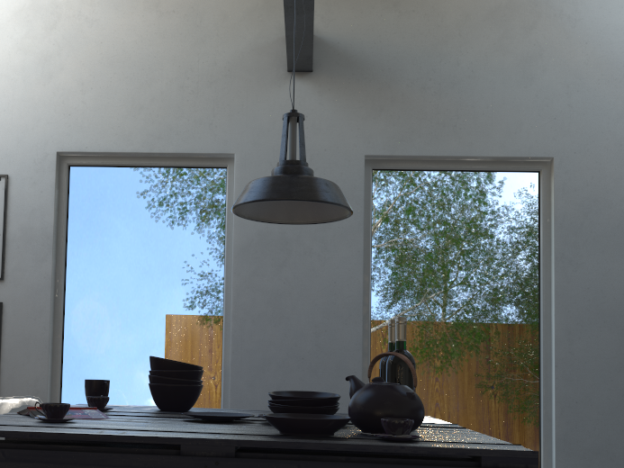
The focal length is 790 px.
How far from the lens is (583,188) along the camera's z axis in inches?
168

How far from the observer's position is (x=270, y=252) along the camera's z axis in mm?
4204

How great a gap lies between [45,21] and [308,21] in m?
1.61

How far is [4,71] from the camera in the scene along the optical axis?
4.37 meters

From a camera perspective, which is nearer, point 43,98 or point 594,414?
point 594,414

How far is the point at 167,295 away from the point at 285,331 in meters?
0.68

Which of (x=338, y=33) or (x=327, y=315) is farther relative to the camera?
(x=338, y=33)

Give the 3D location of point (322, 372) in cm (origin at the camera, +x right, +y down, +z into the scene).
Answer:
(5, 72, 409)

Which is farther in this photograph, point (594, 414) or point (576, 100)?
point (576, 100)

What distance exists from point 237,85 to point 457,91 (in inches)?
46.3

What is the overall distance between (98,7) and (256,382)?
7.34 ft

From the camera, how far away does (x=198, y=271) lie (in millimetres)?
4274

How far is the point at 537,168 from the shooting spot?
4355 mm

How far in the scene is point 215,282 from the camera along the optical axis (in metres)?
4.26

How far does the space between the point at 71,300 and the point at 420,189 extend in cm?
200

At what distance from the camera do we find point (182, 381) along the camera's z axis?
9.57ft

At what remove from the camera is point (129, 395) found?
4148 mm

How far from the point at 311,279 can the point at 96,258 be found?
1.19 meters

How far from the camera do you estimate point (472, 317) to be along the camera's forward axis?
4.23m

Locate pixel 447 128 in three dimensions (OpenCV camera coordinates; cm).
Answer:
(71, -55, 433)

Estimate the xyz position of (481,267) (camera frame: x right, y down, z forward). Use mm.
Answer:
(893, 186, 4275)
